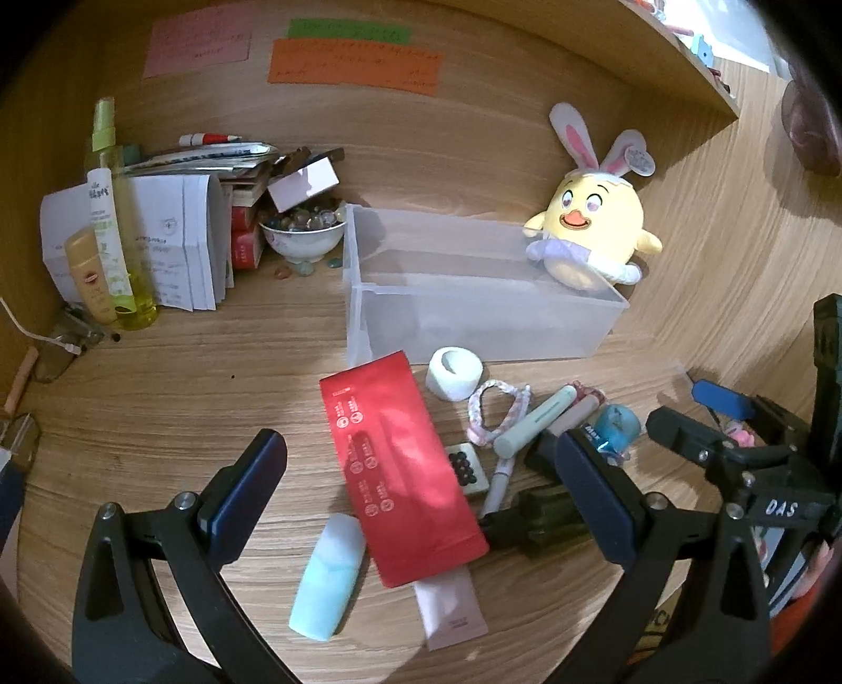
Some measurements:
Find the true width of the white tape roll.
3.7 cm.
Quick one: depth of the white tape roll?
24.7 cm.
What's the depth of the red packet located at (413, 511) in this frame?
14.0 cm.
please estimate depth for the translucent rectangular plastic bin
22.8 cm.
